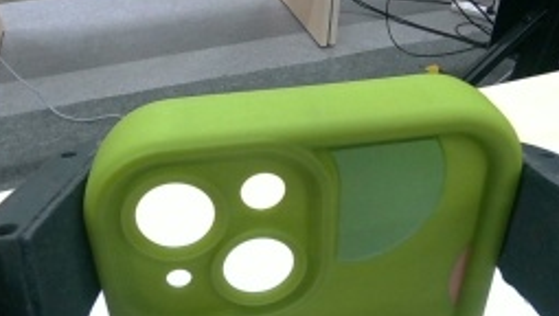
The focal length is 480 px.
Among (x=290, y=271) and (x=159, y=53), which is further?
(x=159, y=53)

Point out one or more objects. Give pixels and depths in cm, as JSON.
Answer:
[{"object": "green phone case", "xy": [303, 240], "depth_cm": 7.5}]

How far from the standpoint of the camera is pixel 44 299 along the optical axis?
0.215ft

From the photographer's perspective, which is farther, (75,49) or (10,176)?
(75,49)

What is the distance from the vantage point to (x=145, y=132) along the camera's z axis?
68 mm

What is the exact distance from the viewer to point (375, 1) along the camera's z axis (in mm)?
2029

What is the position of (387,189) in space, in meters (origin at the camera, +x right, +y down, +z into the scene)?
(0.016, 0.005, 0.074)

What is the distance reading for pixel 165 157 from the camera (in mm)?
66

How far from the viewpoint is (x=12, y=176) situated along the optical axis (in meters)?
1.307

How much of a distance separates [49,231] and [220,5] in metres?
2.118

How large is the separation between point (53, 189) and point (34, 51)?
6.629 ft

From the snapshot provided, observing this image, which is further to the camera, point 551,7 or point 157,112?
point 551,7

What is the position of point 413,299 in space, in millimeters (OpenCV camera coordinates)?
(23, 25, 86)

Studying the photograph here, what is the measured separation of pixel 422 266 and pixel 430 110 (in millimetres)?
28

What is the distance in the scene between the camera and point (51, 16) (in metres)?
2.031

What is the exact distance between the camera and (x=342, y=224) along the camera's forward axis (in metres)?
0.075

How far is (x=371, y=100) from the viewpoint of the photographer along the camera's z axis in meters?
0.072

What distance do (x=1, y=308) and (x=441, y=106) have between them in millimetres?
68
